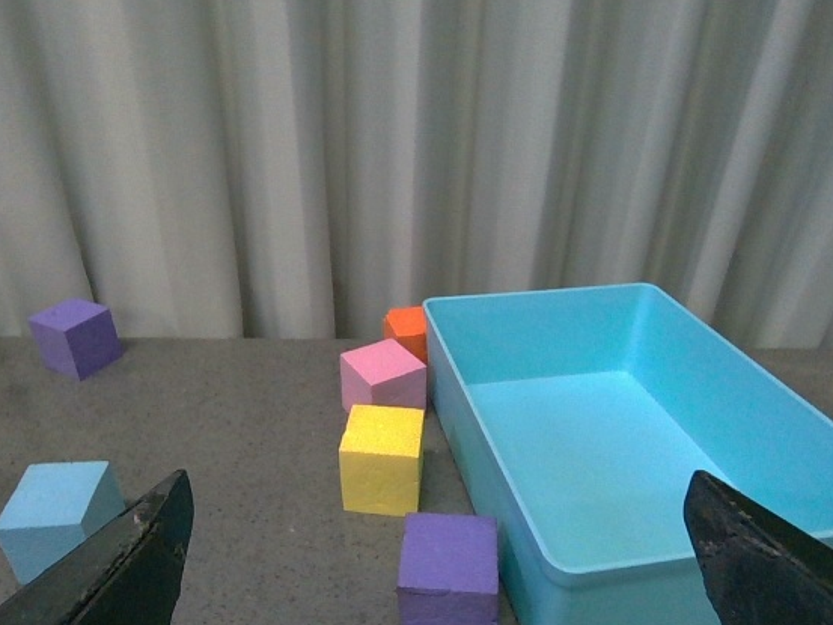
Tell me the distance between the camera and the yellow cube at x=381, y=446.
42.7 cm

